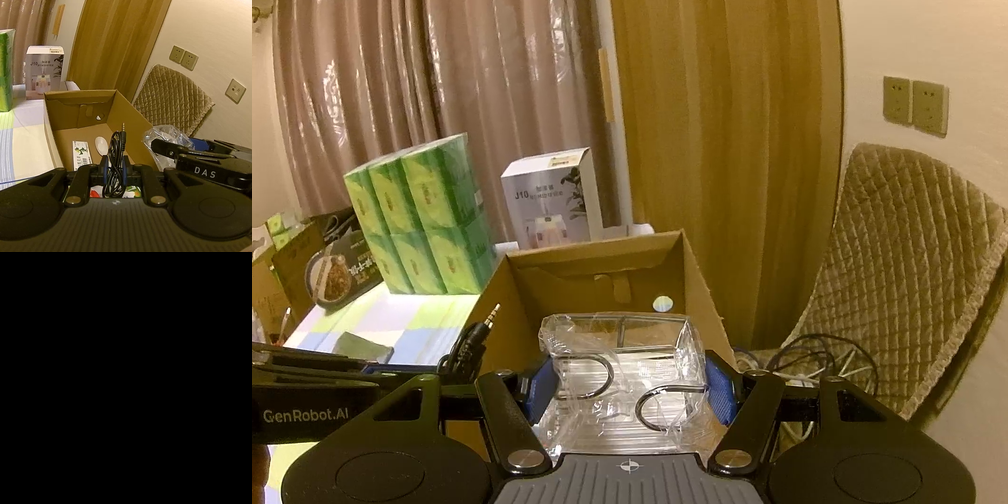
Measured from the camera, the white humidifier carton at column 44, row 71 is 40.9 centimetres away.
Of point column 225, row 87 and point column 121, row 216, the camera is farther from point column 225, row 87.
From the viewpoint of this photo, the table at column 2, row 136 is 29.4 centimetres away.
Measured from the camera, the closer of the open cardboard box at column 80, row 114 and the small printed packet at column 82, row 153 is the small printed packet.
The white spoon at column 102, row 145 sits 39.1 centimetres from the camera.
